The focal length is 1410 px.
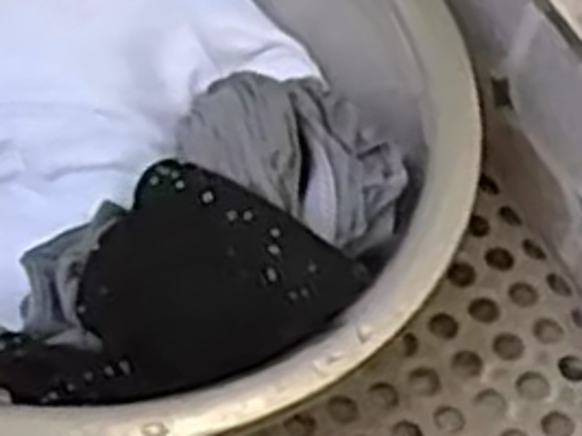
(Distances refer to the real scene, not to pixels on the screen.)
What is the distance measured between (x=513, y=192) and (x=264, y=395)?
0.235 metres

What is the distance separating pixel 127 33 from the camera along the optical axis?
0.596m

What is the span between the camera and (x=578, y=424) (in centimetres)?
60.4

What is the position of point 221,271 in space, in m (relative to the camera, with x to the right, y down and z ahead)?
(-0.025, 0.019, 0.498)

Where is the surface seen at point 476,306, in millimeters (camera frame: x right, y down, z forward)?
(80, 39, 631)

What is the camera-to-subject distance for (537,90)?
0.647 meters

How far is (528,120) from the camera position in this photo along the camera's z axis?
65.7 cm

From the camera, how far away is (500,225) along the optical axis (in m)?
0.667

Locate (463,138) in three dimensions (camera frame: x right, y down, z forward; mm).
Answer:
(67, -31, 566)

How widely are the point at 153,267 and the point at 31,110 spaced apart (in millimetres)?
92

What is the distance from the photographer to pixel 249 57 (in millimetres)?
632

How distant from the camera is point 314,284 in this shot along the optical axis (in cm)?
49.6

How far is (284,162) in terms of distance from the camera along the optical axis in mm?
529

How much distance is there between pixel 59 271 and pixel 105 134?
2.77 inches

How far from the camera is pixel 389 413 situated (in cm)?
59.6
